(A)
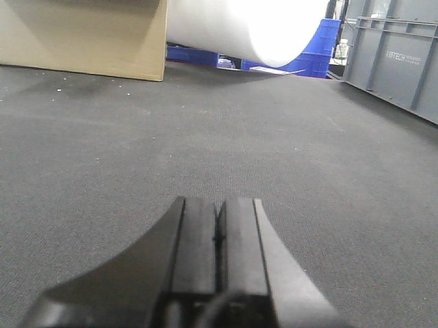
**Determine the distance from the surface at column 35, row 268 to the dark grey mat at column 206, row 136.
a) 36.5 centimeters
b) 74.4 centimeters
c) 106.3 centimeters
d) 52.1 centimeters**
a)

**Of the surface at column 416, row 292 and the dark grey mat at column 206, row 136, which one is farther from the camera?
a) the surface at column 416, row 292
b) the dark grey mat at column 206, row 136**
b)

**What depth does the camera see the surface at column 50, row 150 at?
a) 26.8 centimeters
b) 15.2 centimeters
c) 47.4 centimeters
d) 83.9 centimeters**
c)

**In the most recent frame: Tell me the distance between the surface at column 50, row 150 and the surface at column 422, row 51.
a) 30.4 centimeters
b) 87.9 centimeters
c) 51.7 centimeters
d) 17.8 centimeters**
b)

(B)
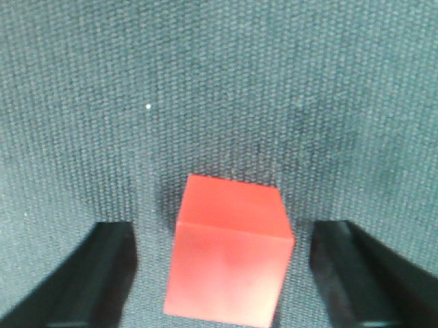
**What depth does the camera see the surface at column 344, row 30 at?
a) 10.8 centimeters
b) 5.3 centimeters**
a)

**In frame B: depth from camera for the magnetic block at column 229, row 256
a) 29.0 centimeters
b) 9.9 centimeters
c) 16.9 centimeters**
b)

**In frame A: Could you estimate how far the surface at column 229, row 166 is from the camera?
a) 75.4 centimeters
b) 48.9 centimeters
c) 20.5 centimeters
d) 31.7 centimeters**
b)

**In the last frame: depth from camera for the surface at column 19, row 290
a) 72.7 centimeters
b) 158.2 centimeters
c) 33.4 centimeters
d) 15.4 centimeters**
d)

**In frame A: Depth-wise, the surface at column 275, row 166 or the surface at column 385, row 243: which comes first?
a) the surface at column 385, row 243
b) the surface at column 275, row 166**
a)

